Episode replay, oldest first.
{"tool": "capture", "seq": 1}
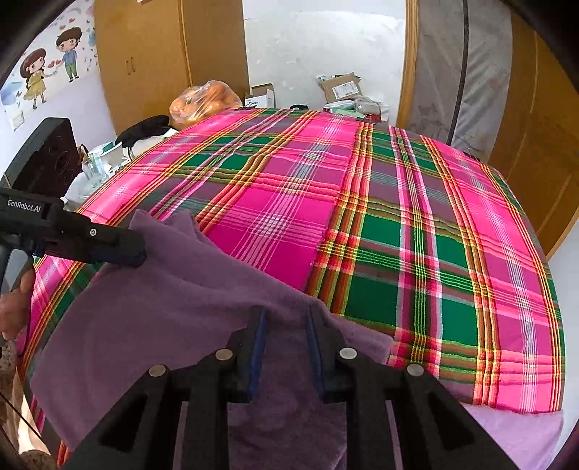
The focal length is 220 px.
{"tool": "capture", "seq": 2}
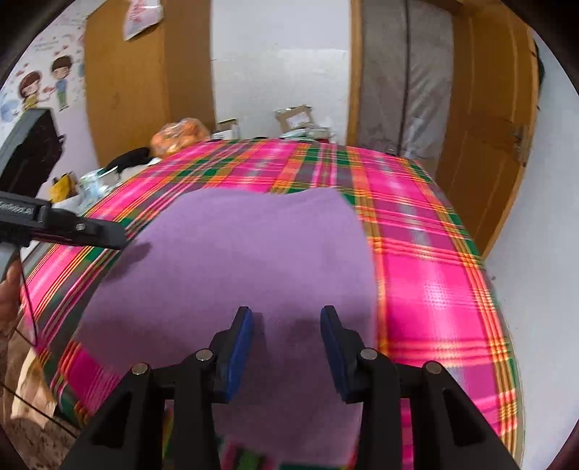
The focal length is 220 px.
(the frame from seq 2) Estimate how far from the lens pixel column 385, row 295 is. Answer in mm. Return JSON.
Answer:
{"result_mm": 192}
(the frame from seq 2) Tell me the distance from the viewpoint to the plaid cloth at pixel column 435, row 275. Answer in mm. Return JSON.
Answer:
{"result_mm": 208}
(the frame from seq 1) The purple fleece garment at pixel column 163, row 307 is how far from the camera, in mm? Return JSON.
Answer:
{"result_mm": 147}
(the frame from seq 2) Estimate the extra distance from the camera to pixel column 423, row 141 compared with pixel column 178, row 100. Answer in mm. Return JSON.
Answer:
{"result_mm": 477}
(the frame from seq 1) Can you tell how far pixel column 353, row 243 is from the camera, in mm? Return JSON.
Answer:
{"result_mm": 179}
